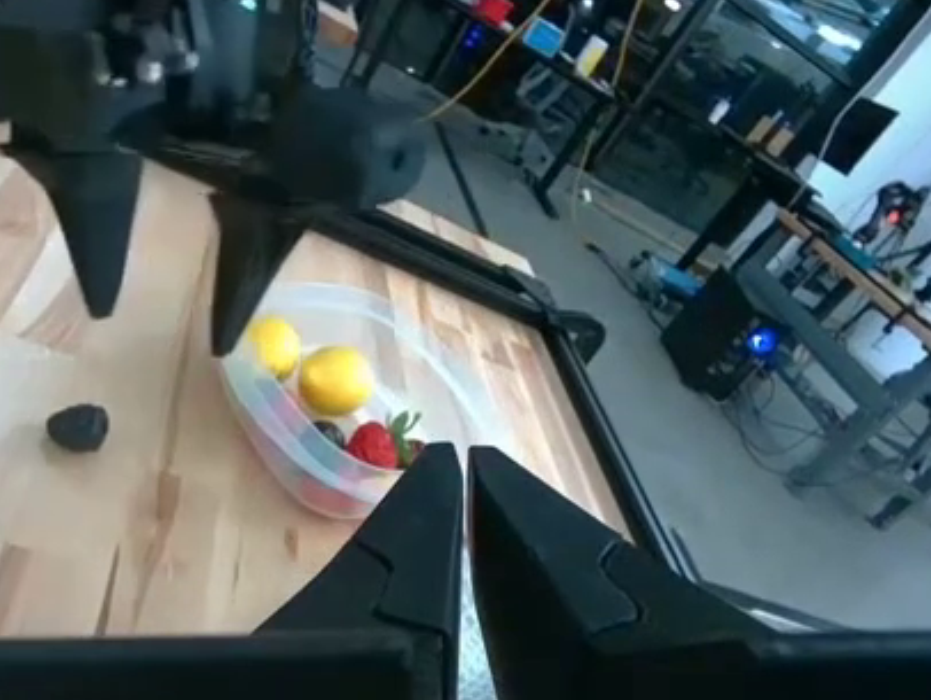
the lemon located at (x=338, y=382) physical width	4.5 cm.
